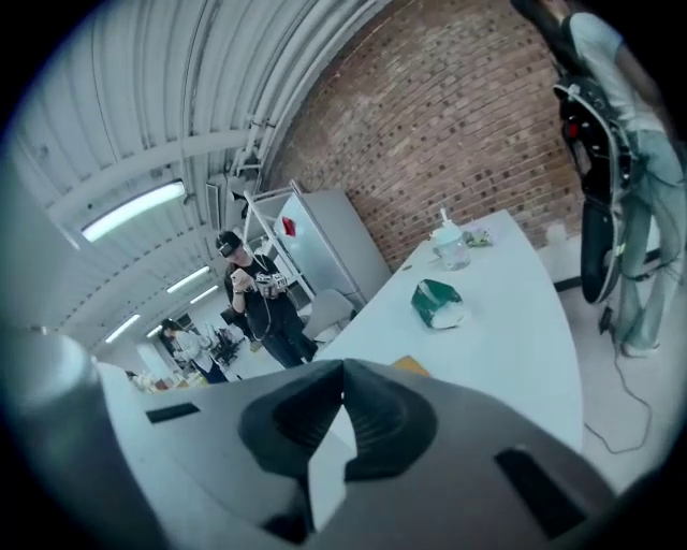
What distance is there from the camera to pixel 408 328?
0.402 m

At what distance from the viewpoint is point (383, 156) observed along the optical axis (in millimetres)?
1104

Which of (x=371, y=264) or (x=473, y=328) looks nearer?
(x=473, y=328)

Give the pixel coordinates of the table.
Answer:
(505, 321)

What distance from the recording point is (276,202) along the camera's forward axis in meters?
1.662

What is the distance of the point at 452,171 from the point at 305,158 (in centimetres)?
146.9

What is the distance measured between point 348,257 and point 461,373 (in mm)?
1093

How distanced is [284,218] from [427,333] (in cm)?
128.3

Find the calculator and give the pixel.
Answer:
(408, 365)

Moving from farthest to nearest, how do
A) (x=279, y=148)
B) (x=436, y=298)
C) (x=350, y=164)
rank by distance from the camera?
(x=279, y=148), (x=350, y=164), (x=436, y=298)

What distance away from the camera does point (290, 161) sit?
167.5cm

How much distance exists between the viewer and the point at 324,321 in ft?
4.301

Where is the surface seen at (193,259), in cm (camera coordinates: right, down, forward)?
(-375.2, -46.4, 316.9)

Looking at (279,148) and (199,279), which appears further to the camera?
(199,279)

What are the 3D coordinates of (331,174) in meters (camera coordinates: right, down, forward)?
(-0.136, -1.044, 1.473)

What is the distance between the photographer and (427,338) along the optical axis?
1.077ft

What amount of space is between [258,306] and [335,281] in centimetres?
63.1

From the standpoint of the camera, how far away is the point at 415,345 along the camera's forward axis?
1.096ft

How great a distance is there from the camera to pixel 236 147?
1.414 meters
